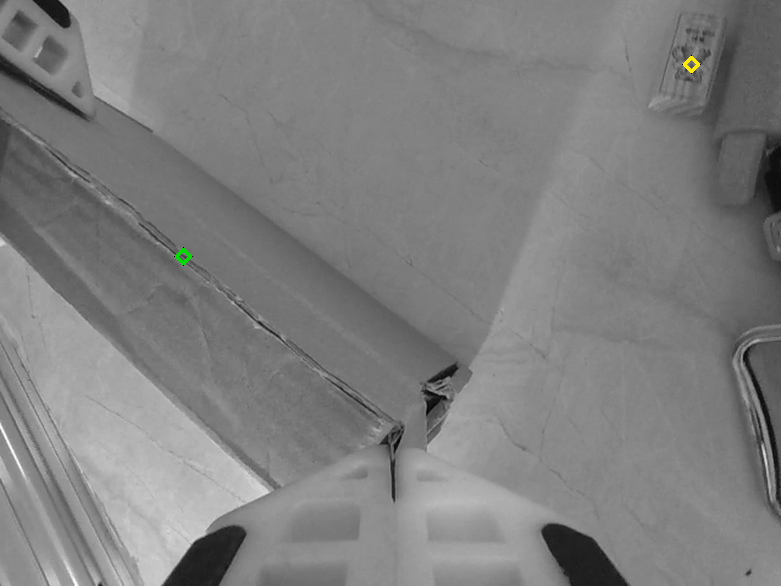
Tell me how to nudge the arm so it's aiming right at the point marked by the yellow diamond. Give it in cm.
18.0 to the right; 7.1 up
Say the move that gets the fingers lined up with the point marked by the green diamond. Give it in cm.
6.2 to the left; 2.0 up
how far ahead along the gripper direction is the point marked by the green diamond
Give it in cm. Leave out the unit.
6.4
